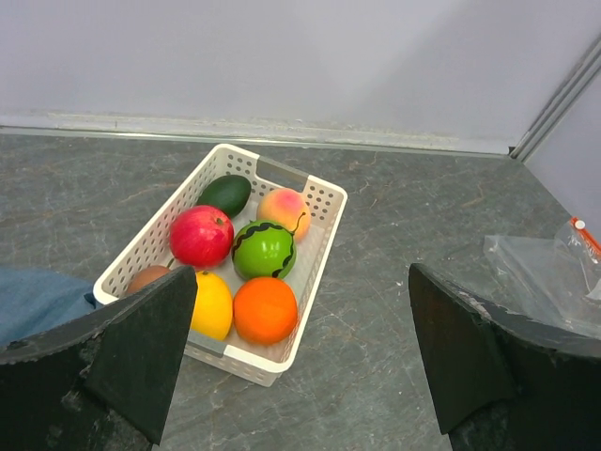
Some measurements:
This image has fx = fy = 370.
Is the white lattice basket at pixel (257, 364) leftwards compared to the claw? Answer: Yes
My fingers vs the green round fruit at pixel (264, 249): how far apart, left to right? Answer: Around 46 millimeters to the left.
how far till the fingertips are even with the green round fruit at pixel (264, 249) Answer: 178 millimeters more.
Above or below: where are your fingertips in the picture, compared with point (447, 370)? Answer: In the picture, the fingertips are above point (447, 370).
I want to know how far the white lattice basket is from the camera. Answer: Estimated at 343 millimeters.
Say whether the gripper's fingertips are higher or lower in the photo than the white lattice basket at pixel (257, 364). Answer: The gripper's fingertips are higher in the photo.
